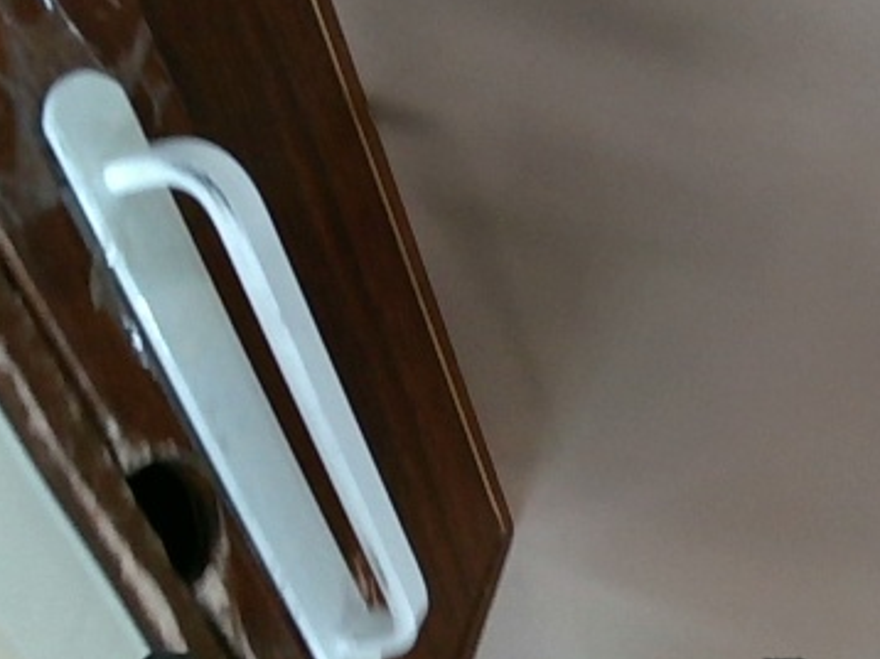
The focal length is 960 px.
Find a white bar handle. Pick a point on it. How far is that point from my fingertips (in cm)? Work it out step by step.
Where the fingertips would meet: at (472, 623), depth ≈ 16.3 cm
White bar handle: at (119, 170), depth ≈ 22.3 cm
Forward = object depth - fingertip depth = 22.3 - 16.3 = 6.0 cm
Right of the fingertips ≈ -8.7 cm
Down from the fingertips ≈ -8.7 cm
Total distance = √(forward² + right² + down²) = √(6.0² + (-8.7)² + (-8.7)²) = 13.7 cm
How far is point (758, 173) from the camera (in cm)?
38.3
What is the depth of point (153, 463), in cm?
22.5
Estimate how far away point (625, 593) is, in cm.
50.2
